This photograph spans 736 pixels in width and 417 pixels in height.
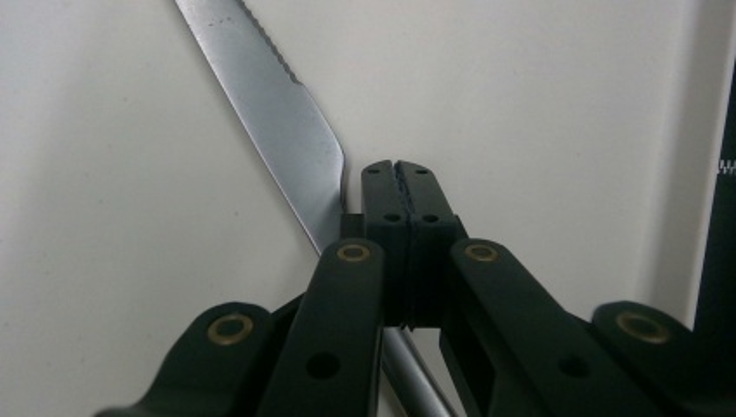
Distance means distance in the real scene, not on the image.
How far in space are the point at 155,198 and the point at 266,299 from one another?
0.040m

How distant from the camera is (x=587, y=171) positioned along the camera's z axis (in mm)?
123

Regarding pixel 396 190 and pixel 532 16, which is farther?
pixel 532 16

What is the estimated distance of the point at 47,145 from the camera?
0.096 metres

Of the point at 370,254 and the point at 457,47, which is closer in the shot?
the point at 370,254

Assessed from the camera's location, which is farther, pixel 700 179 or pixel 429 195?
pixel 700 179

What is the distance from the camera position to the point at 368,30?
11.5 cm

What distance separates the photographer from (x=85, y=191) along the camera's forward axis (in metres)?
0.097

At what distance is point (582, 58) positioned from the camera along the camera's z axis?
0.127m

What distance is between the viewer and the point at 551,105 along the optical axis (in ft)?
0.404

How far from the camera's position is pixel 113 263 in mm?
96

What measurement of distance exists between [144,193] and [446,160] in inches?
3.35

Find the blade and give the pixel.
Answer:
[278, 112]

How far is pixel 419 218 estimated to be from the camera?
7.9 cm

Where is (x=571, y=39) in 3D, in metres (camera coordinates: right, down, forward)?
(0.069, -0.058, 0.127)

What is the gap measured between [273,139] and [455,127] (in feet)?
0.181

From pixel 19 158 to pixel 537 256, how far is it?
0.476 feet

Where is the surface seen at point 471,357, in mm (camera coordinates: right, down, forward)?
(18, 27, 67)
